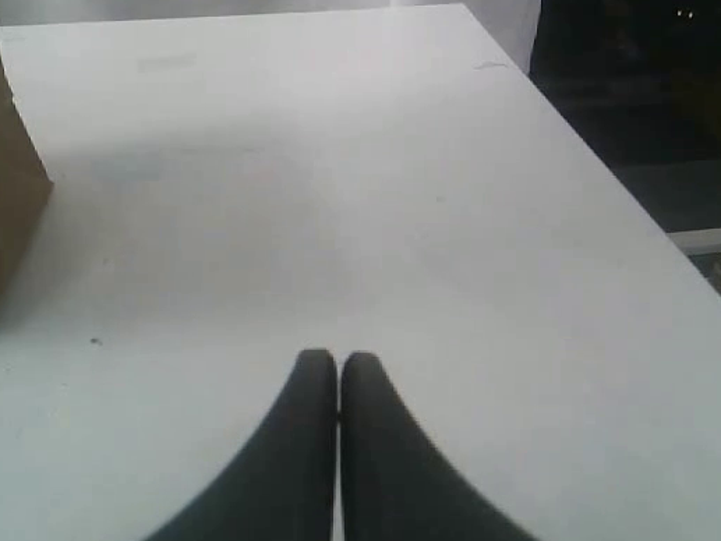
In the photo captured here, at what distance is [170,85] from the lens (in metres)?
0.559

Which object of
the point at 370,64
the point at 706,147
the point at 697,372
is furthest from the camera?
the point at 706,147

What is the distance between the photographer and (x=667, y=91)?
212.6 centimetres

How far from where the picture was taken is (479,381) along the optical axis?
0.330 metres

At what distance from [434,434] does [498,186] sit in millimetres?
203

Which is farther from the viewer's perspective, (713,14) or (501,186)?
(713,14)

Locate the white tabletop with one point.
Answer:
[310, 168]

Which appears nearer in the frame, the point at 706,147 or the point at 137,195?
the point at 137,195

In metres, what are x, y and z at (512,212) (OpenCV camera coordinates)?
(0.095, -0.036, 0.432)

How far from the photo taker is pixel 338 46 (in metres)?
0.623

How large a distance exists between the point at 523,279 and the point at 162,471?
211mm

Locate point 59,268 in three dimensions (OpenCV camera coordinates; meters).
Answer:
(-0.170, -0.001, 0.386)

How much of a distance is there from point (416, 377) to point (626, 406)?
0.309ft

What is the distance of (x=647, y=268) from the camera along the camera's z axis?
1.291 feet

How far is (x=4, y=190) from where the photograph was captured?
0.372m

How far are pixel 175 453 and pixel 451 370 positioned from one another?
13.1 centimetres

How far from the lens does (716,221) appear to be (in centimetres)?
170.7

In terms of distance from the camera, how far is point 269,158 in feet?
1.562
